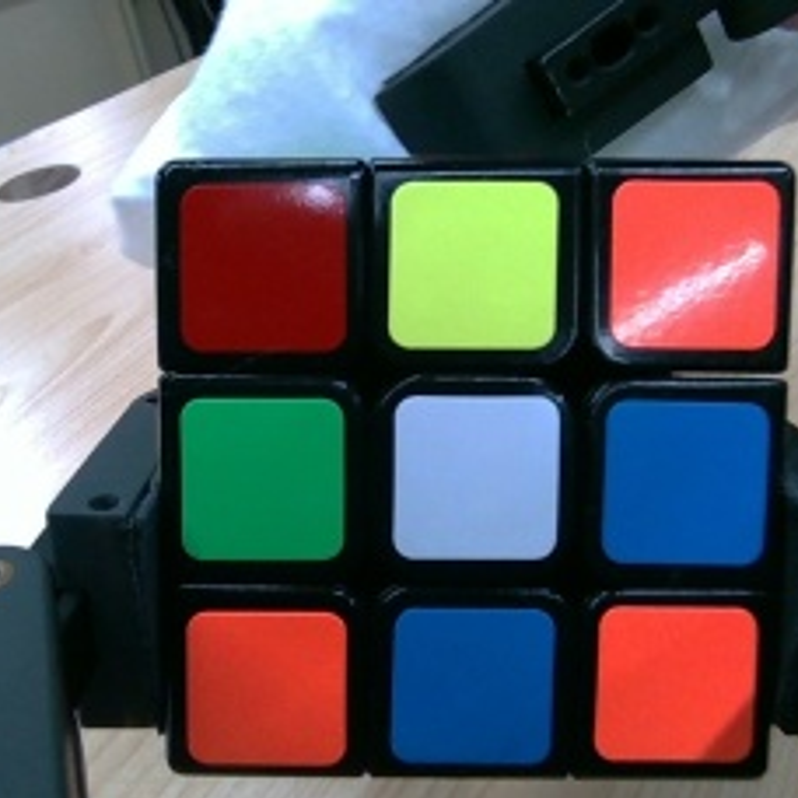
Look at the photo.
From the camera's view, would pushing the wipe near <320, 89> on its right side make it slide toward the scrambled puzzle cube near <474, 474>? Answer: No
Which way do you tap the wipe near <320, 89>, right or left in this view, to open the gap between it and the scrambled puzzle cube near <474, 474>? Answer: Left
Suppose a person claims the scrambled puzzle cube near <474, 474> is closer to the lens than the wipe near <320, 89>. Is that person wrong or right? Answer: Right
